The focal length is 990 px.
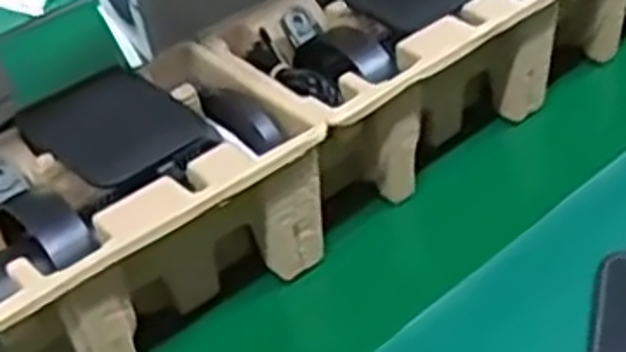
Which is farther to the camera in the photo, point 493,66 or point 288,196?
point 493,66

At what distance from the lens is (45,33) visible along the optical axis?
0.914 m

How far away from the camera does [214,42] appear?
66.7cm

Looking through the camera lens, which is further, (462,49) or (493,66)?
(493,66)

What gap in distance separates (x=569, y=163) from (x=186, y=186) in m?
0.355

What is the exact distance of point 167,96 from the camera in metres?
0.629

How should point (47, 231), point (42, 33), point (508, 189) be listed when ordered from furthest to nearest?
1. point (42, 33)
2. point (508, 189)
3. point (47, 231)

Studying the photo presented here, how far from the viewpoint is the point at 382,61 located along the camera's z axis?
0.659m

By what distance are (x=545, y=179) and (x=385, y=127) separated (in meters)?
0.195

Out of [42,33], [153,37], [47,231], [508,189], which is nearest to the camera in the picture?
[47,231]

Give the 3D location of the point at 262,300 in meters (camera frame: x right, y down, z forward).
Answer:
(-0.033, 0.081, 0.642)

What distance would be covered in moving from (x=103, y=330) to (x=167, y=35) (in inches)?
13.53

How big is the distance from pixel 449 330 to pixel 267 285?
0.126 m

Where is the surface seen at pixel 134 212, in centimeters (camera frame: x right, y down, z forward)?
(-9.6, 2.0, 54.2)

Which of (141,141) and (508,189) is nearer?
(141,141)

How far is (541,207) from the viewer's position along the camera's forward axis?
76.6 centimetres

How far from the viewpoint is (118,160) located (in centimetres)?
56.9

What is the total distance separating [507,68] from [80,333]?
1.174 ft

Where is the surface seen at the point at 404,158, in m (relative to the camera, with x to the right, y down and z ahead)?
(0.062, -0.012, 0.661)

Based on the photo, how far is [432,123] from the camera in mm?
704

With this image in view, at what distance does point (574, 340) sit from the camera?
561 millimetres

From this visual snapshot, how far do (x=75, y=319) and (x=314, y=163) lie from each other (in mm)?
164

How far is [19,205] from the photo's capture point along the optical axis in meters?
0.590
